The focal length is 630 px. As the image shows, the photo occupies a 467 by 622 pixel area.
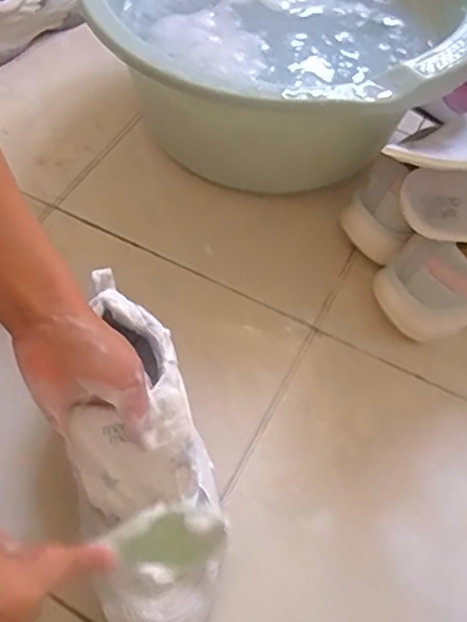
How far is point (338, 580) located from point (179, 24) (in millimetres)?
555

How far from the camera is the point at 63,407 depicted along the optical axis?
42.1cm

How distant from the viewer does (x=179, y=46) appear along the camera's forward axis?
0.64 metres

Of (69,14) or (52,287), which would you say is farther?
(69,14)

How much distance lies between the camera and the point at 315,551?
19.14 inches

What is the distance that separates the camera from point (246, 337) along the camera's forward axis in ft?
1.91

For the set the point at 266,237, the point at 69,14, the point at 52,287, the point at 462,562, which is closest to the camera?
the point at 52,287

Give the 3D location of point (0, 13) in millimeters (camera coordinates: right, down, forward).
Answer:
(-281, -358, 734)

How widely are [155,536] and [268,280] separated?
281 millimetres

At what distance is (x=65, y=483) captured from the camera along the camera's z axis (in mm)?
502

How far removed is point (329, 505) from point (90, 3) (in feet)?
1.58

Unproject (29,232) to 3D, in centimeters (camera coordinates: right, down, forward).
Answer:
(-12.4, -4.8, 38.0)

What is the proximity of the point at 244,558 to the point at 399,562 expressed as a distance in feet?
0.38

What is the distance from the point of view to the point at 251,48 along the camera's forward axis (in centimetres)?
65.5

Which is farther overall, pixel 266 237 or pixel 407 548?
pixel 266 237

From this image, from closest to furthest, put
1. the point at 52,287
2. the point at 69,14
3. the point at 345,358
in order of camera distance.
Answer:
the point at 52,287
the point at 345,358
the point at 69,14

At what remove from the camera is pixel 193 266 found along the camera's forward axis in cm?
62.1

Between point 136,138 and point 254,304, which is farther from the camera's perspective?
point 136,138

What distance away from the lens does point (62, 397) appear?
41.8 cm

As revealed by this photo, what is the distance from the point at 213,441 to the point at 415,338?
0.20 meters

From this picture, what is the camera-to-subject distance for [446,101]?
0.77 metres

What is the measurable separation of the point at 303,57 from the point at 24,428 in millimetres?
450

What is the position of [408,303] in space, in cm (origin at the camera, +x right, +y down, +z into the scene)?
(15.3, -0.7, 55.9)
